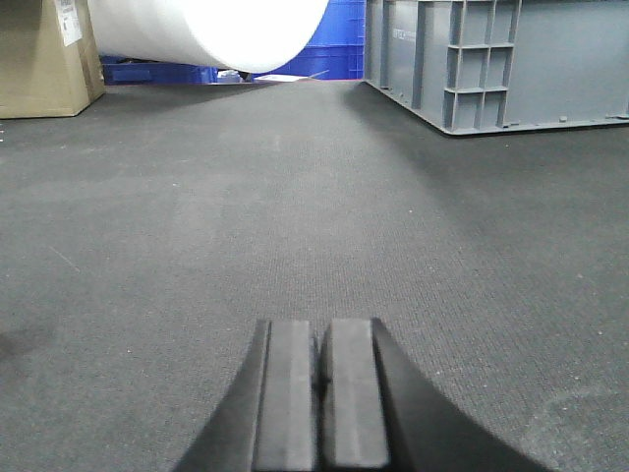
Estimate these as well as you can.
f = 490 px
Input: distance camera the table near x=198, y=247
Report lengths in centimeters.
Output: 45.9 cm
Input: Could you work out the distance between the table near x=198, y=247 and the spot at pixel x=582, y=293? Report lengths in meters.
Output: 0.326 m
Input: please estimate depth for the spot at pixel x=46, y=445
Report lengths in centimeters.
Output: 26.0 cm
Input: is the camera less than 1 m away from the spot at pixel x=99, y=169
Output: yep
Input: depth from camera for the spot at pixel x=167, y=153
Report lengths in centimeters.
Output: 73.1 cm
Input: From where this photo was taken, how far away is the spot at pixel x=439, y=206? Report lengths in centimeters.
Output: 52.9 cm
